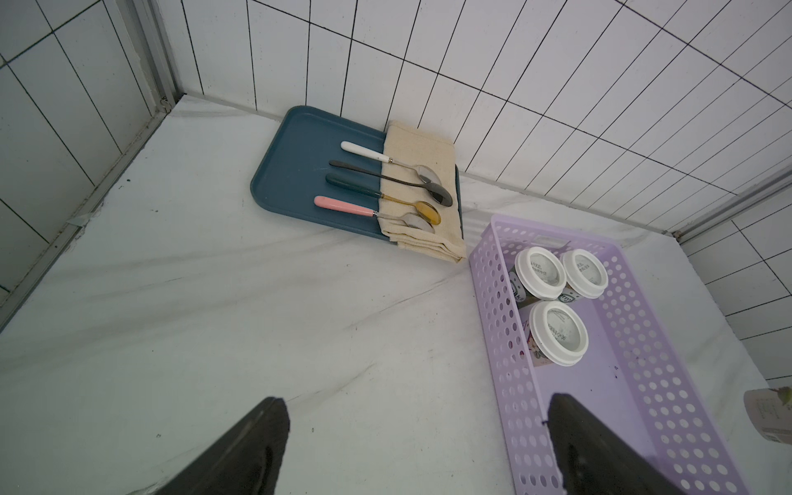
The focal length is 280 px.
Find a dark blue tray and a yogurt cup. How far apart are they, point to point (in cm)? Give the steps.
Dark blue tray: at (287, 182), depth ≈ 39.3 cm
Yogurt cup: at (587, 275), depth ≈ 40.6 cm
Gap in the image plane ≈ 45.0 cm
Depth gap = 40.6 - 39.3 = 1.3 cm
Straight-line distance = sqrt(gap in the image plane^2 + depth gap^2) = sqrt(45.0^2 + 1.3^2) = 45.0 cm
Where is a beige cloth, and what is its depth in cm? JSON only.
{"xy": [411, 147], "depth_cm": 49.5}
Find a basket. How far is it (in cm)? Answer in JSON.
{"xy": [628, 380], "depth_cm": 41.3}
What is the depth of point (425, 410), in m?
0.30
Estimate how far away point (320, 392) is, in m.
0.28
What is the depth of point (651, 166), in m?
0.59
